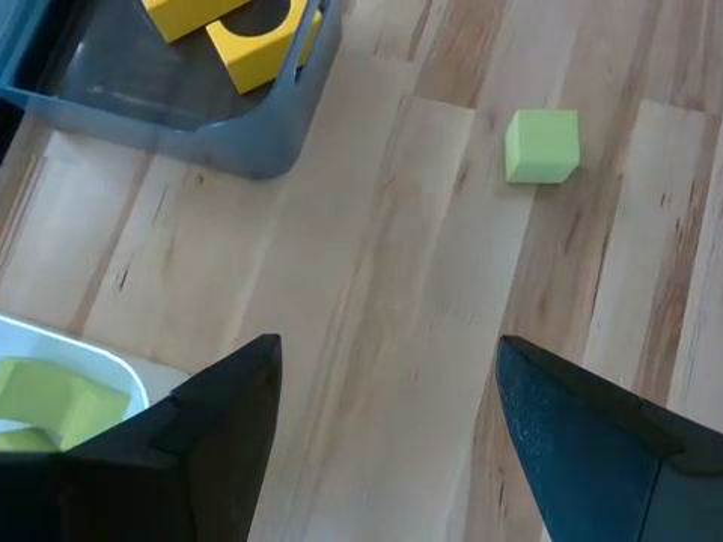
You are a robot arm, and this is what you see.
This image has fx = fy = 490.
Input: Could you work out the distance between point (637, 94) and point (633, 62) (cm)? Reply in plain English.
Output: Taking depth into account, point (637, 94) and point (633, 62) are 2.1 cm apart.
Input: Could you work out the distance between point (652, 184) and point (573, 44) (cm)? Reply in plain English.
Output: Taking depth into account, point (652, 184) and point (573, 44) are 9.7 cm apart.
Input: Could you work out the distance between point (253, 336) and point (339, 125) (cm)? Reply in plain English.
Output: Taking depth into account, point (253, 336) and point (339, 125) are 13.4 cm apart.
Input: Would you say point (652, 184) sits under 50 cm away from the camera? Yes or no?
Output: Yes.
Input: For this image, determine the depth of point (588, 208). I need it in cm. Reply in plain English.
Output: The range from the camera to point (588, 208) is 27.1 cm.
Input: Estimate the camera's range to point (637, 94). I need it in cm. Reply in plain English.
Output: By my estimate, point (637, 94) is 28.4 cm from the camera.
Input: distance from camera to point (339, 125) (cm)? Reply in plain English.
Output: From the viewpoint of this photo, point (339, 125) is 29.3 cm away.
